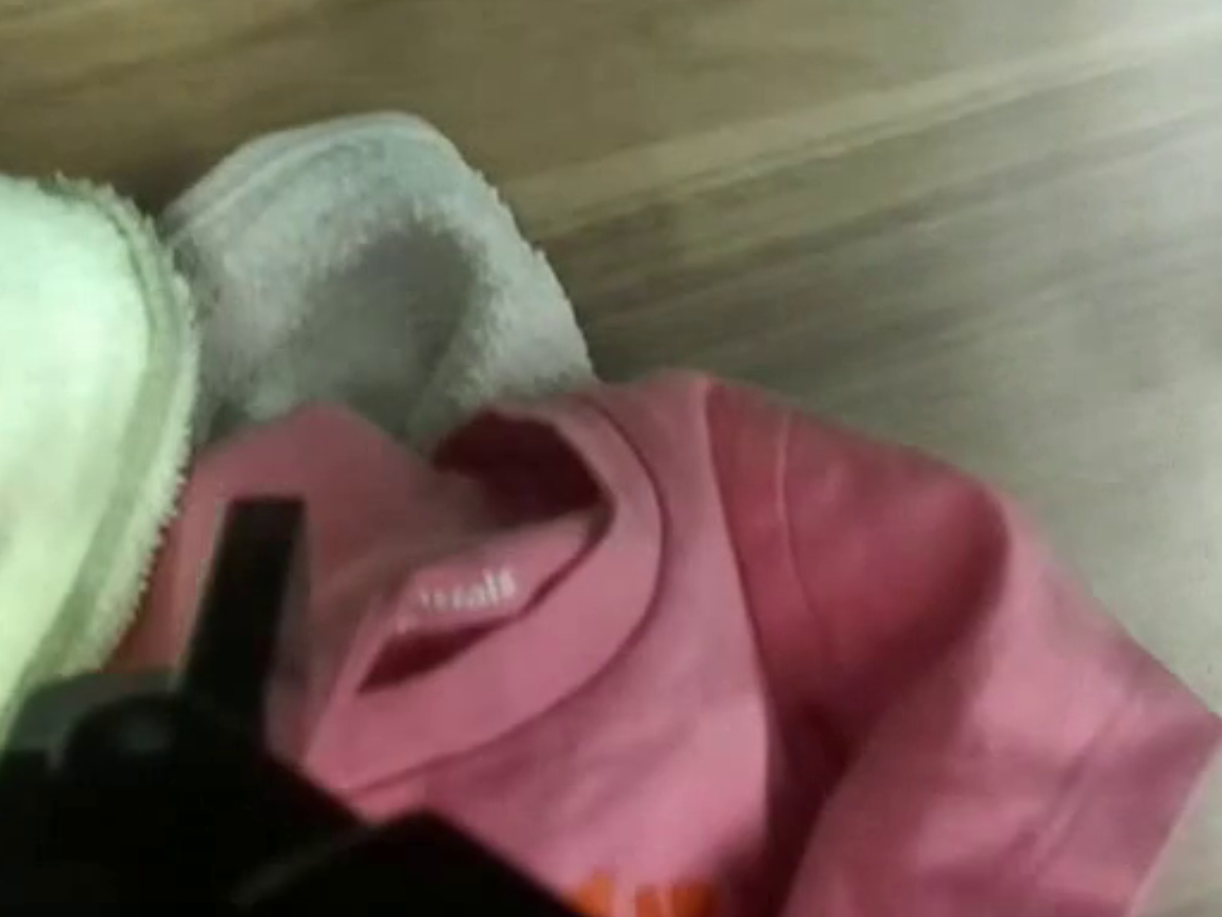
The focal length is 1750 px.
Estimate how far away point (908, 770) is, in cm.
24.1
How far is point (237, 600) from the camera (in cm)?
13.6
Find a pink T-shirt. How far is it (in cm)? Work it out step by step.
Pixel: (693, 751)
Opposite edges: (240, 438), (1145, 879)
Size in pixels = sqrt((1145 - 240)^2 + (879 - 438)^2) = 1007 px
Actual size ≈ 13.6 cm
Depth = focal length * actual size / size in pixels = 1750 * 13.6 / 1007 = 23.6 cm
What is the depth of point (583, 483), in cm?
24.1
